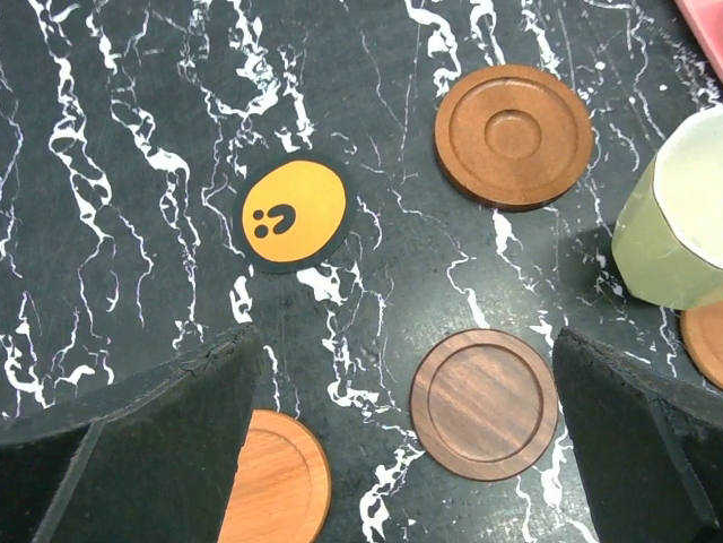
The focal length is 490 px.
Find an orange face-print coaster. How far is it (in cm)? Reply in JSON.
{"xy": [294, 198], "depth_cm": 33.3}
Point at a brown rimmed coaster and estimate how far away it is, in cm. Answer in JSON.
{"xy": [484, 398], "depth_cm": 29.5}
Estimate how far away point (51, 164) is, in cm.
34.2
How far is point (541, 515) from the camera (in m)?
0.284
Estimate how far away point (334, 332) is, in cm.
31.2
